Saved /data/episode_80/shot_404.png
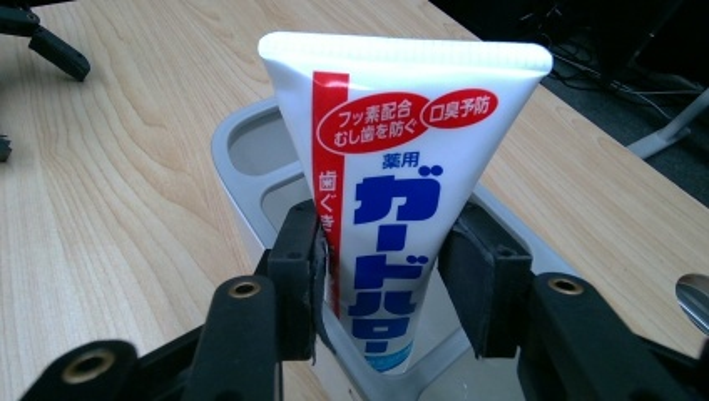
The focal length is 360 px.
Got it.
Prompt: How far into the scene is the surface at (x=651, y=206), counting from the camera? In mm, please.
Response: 291

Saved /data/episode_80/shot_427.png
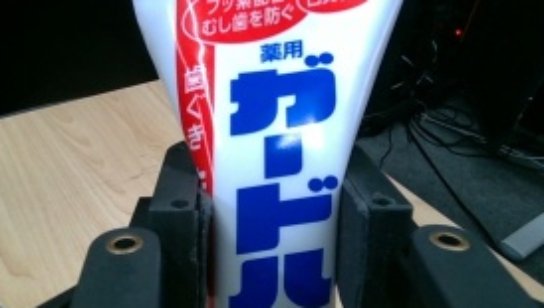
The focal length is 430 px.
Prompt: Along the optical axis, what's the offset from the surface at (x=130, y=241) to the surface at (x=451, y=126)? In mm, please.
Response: 1863

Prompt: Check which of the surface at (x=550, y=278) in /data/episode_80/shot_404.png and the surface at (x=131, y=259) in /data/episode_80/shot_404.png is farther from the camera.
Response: surface at (x=131, y=259) in /data/episode_80/shot_404.png

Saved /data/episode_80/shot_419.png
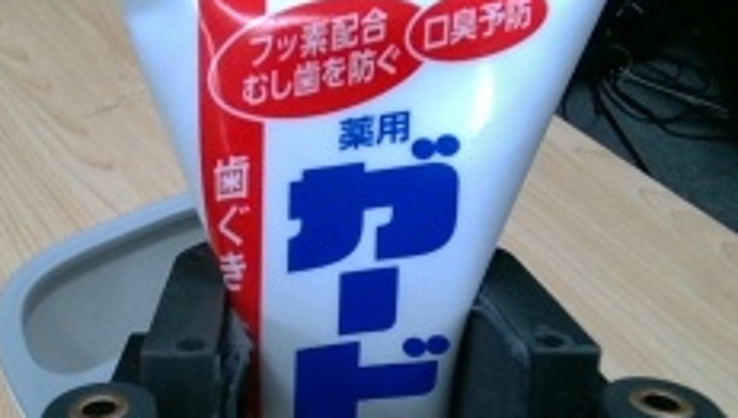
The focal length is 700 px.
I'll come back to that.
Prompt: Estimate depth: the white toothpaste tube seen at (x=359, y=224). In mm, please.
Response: 77

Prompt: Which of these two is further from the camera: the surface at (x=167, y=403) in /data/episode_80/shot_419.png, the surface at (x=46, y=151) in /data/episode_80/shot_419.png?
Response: surface at (x=46, y=151) in /data/episode_80/shot_419.png

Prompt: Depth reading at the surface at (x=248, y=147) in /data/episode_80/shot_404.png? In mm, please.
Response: 145

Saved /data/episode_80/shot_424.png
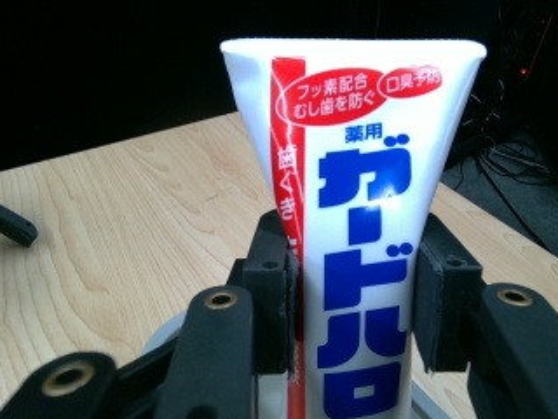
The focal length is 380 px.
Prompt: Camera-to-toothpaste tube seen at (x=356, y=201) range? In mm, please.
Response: 75

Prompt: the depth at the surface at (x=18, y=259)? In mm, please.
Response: 335

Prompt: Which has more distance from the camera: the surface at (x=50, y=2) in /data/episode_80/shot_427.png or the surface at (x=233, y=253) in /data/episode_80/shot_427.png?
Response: surface at (x=50, y=2) in /data/episode_80/shot_427.png

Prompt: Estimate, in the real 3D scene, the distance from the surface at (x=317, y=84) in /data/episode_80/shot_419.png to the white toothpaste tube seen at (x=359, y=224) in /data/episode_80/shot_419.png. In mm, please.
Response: 16

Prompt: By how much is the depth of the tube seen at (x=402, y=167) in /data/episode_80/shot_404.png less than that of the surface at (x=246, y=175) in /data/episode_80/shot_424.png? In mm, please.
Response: 356

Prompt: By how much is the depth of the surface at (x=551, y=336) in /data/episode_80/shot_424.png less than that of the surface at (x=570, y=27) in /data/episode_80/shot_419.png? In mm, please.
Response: 21

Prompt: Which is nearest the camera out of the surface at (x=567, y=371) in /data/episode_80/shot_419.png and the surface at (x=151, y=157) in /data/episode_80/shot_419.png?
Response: surface at (x=567, y=371) in /data/episode_80/shot_419.png

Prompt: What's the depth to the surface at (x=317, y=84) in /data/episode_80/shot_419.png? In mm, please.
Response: 71

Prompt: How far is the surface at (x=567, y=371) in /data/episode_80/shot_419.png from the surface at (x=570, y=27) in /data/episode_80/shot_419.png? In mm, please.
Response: 35

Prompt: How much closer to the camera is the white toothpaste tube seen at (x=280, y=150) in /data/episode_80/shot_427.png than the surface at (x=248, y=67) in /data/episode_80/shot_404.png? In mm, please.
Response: 262

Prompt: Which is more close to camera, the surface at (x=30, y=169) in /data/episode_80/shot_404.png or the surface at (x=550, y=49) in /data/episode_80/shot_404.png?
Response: surface at (x=30, y=169) in /data/episode_80/shot_404.png

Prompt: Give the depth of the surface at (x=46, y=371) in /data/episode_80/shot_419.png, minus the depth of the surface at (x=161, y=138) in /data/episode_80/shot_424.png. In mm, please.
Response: -361

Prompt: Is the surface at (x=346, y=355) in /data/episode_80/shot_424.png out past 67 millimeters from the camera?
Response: Yes.

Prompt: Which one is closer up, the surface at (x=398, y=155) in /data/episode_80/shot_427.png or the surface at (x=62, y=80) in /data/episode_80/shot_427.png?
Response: surface at (x=62, y=80) in /data/episode_80/shot_427.png

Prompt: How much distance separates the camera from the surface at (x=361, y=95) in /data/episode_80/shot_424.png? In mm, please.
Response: 69

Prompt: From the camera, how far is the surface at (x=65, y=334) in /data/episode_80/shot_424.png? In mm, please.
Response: 280

